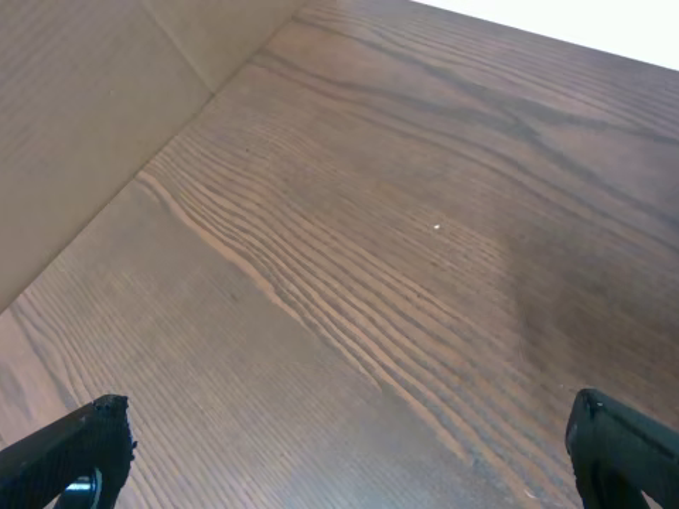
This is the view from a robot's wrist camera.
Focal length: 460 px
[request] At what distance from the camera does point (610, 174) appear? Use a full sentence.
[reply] Point (610, 174) has a depth from the camera of 35.6 cm.
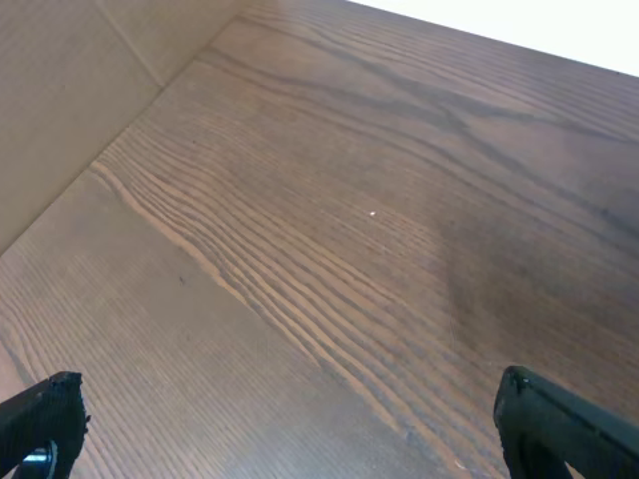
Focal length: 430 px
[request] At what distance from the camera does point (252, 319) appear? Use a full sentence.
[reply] Point (252, 319) has a depth from the camera of 36.4 cm.
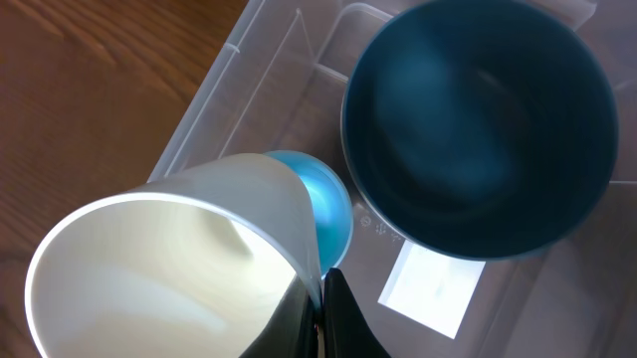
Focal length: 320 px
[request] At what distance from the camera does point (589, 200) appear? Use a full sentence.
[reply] Point (589, 200) has a depth from the camera of 19.3 cm.
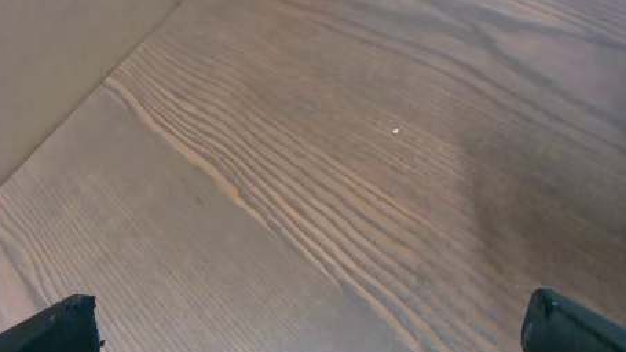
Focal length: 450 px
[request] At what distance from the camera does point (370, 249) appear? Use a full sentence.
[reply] Point (370, 249) has a depth from the camera of 34.4 cm.
